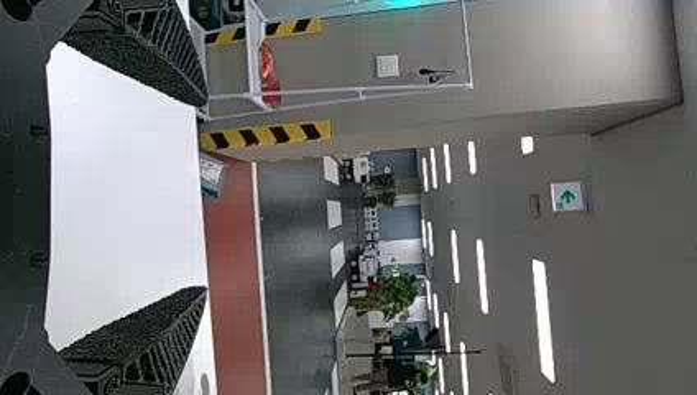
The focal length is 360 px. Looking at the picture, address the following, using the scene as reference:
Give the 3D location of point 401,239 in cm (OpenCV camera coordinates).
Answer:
(139.0, 113.5, 931.2)

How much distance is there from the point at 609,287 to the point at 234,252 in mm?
2790

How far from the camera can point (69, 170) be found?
32.4 centimetres

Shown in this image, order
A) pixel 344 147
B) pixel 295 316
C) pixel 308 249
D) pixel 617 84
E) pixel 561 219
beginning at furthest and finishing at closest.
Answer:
pixel 308 249, pixel 295 316, pixel 561 219, pixel 344 147, pixel 617 84

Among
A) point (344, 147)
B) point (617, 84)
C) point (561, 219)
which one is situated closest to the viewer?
point (617, 84)

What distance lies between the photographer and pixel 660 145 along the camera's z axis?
6.689ft

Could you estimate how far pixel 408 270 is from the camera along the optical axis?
30.296ft

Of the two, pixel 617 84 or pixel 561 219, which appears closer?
pixel 617 84

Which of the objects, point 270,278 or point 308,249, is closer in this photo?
point 270,278

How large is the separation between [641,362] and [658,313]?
427mm

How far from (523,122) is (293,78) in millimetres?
1429

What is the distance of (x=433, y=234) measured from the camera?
843.2 centimetres

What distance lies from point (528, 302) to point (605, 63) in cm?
313.0

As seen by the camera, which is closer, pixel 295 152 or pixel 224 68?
pixel 224 68

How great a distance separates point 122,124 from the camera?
395 mm

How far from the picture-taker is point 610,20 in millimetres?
1913

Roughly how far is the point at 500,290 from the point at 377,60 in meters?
4.429

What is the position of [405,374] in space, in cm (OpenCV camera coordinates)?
(120.3, 379.5, 753.9)

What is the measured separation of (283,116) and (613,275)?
102.08 inches

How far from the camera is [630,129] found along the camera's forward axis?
7.445 ft

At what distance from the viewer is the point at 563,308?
336.9 cm

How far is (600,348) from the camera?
279.5 centimetres

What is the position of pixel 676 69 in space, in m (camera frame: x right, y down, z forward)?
(1.729, -0.664, 1.863)
